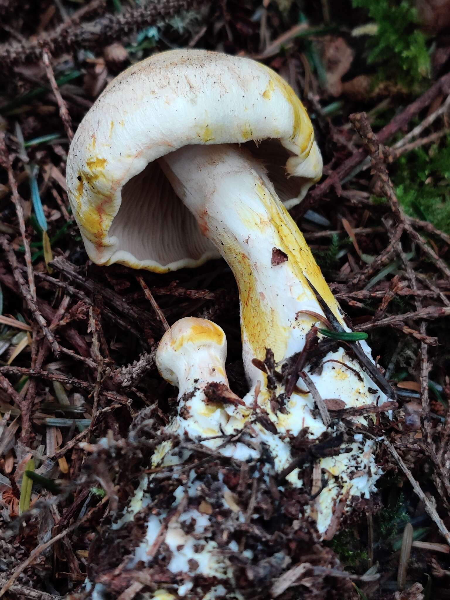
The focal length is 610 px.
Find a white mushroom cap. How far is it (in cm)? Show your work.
Pixel: (165, 127)
Endpoints: (76, 218), (284, 81)
Size in pixels = √((284 − 76)² + (218 − 81)²) = 249 px
Real size ≈ 7.4 cm
Depth = focal length × real size ÷ size in pixels = 610 × 7.4 ÷ 249 = 18.1 cm
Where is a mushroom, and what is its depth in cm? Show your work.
Pixel: (229, 204)
Endpoints: (143, 64), (355, 492)
Size in pixels = √((355 − 143)² + (492 − 64)²) = 478 px
Real size ≈ 14.8 cm
Depth = focal length × real size ÷ size in pixels = 610 × 14.8 ÷ 478 = 18.9 cm
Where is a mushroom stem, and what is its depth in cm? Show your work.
Pixel: (279, 318)
Endpoints: (214, 147), (348, 502)
Size in pixels = √((348 − 214)² + (502 − 147)²) = 379 px
Real size ≈ 12.0 cm
Depth = focal length × real size ÷ size in pixels = 610 × 12.0 ÷ 379 = 19.3 cm
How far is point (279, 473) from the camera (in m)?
0.174
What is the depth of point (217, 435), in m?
0.179
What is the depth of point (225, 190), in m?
0.197
